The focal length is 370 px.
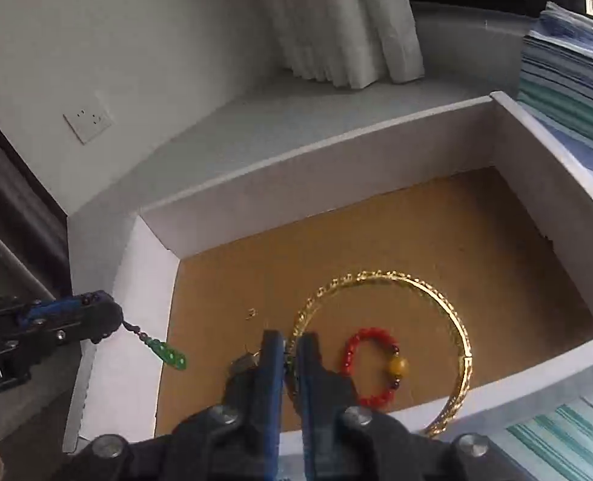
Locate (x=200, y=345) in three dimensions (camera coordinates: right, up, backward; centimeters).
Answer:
(-10.8, -11.8, -39.8)

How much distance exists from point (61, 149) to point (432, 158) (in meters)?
0.768

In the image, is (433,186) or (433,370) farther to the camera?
(433,186)

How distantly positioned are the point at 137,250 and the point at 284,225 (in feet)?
0.619

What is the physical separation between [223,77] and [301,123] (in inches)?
12.12

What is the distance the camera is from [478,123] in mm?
389

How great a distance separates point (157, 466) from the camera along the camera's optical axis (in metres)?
0.067

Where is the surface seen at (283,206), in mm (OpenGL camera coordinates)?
(-17, 43, -463)

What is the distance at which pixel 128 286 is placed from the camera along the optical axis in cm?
38.2

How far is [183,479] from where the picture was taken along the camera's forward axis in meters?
0.061

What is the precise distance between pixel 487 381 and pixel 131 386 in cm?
34.0

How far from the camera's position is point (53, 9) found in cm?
54.8

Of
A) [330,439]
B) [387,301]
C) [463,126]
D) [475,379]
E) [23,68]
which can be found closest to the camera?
[330,439]

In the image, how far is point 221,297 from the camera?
436mm

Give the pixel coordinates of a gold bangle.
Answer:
(445, 308)

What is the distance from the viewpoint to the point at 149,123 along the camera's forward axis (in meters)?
0.801

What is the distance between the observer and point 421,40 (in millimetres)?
617

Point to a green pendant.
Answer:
[171, 355]

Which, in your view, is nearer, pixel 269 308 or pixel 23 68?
pixel 269 308
